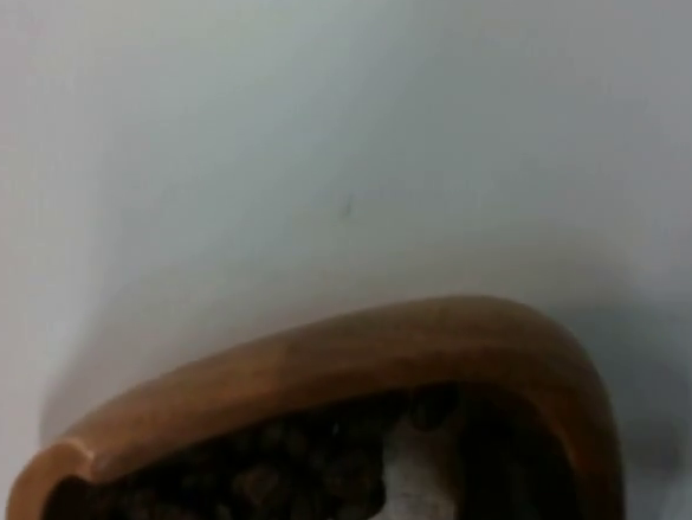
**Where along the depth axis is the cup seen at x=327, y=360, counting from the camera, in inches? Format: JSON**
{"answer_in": 4.1}

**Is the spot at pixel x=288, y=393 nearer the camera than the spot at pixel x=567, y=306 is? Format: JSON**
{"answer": true}

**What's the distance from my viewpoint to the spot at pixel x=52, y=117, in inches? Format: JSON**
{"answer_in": 4.7}

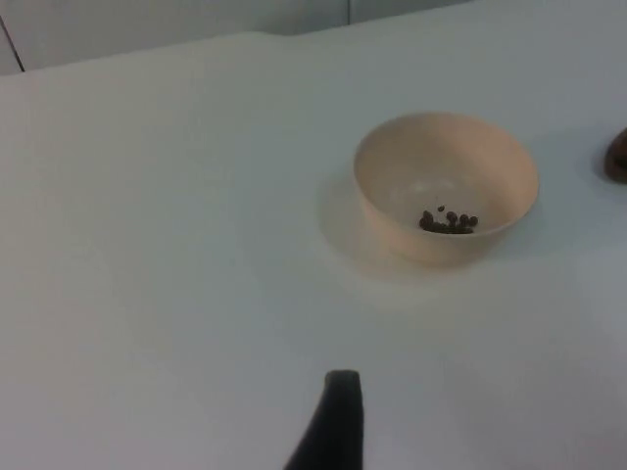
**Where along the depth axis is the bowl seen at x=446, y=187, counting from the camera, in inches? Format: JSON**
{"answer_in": 21.9}

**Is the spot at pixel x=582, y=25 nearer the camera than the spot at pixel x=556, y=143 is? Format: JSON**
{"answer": false}

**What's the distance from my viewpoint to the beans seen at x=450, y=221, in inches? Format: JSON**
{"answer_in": 20.9}

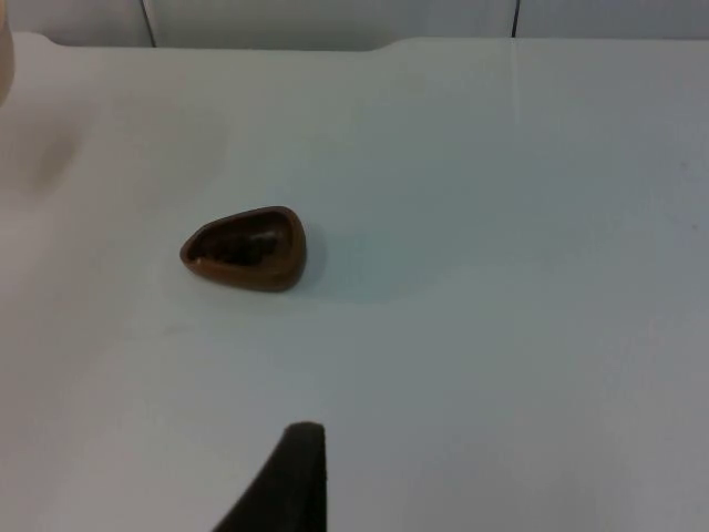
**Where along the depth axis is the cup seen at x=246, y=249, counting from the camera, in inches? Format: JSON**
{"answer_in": 20.1}

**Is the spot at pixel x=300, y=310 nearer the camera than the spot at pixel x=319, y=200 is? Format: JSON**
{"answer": true}

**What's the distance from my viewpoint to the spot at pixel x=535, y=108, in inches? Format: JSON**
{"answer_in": 25.5}

